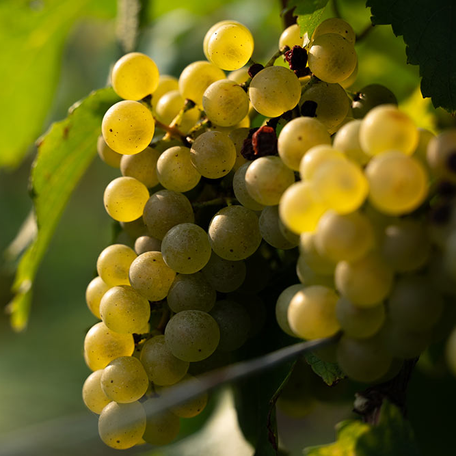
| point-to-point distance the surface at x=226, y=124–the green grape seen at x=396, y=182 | 7.1 cm |
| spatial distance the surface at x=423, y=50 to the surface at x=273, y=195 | 7.5 cm |
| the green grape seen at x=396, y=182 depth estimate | 20.1 cm |
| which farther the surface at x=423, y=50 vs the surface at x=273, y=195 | The surface at x=423, y=50 |
